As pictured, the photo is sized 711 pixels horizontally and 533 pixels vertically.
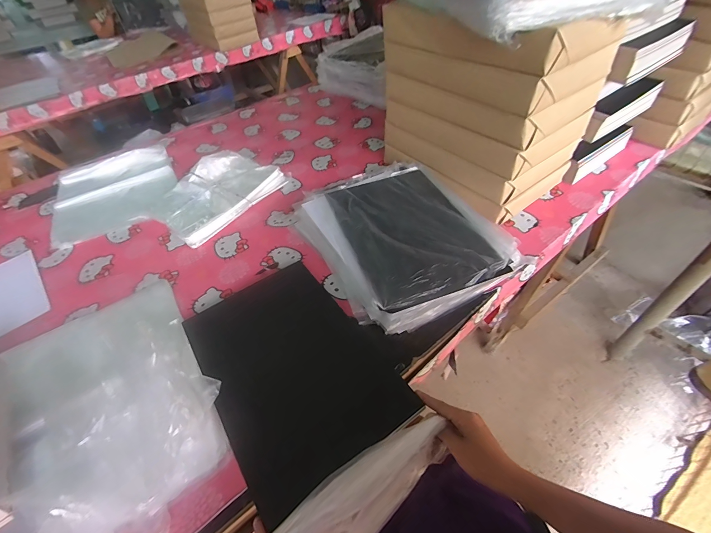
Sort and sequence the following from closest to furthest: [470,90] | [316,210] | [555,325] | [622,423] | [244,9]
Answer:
[470,90]
[316,210]
[622,423]
[555,325]
[244,9]

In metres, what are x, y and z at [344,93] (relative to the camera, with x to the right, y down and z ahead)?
(-0.046, -0.691, 1.318)

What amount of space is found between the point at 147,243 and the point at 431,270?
0.691 meters

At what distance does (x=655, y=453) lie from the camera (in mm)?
1252

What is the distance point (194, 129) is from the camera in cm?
125.6

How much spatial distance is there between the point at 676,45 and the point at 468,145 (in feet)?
1.929

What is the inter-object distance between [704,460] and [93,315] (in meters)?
1.754

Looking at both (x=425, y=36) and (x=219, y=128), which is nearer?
(x=425, y=36)

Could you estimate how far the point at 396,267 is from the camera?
0.621 m

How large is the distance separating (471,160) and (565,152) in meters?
0.266

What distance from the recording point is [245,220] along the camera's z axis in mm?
837

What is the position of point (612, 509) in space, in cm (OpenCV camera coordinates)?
(29.5, 27.9, 37.9)

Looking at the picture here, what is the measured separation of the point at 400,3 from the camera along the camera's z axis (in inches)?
26.19

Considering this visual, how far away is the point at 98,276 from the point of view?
761mm

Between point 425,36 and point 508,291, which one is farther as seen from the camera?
point 508,291

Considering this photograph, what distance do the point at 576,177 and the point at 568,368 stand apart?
0.972m

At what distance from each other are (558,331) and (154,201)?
171.8cm

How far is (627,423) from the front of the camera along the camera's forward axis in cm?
132.6

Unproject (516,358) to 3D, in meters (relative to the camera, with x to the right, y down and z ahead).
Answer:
(0.724, 0.415, 1.485)

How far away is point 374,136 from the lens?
1118 mm

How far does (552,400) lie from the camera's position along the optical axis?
1377 millimetres

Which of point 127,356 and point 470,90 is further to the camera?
point 470,90

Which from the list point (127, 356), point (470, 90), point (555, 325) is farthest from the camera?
point (555, 325)
